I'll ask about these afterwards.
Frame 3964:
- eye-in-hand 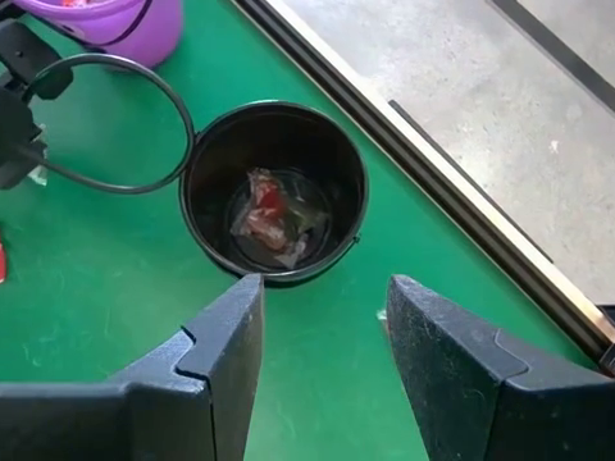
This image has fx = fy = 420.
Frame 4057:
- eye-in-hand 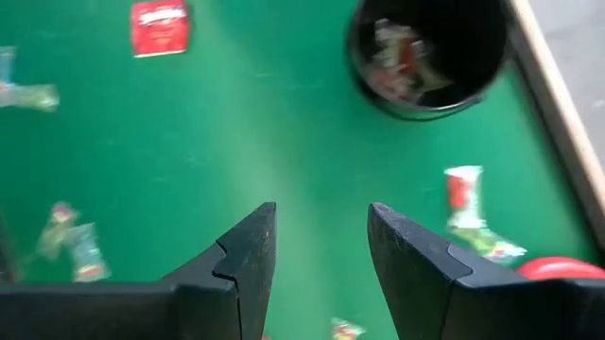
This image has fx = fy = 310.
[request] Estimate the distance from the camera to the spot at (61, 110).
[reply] I'd estimate 41.8 cm.
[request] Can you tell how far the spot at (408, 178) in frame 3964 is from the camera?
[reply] The camera is 45.2 cm from the spot at (408, 178) in frame 3964.
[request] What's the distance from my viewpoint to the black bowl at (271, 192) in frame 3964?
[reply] The camera is 41.3 cm from the black bowl at (271, 192) in frame 3964.
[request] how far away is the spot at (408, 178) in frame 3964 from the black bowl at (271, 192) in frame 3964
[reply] Roughly 14.9 cm.
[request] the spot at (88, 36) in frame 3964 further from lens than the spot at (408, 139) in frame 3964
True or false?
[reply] False.
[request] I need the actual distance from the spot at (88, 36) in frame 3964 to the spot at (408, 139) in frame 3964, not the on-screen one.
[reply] Somewhere around 32.7 cm.
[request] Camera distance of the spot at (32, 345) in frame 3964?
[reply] That's 40.0 cm.
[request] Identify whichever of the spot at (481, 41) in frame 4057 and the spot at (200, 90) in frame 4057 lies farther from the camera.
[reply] It's the spot at (200, 90) in frame 4057.
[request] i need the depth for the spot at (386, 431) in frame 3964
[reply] 39.4 cm.
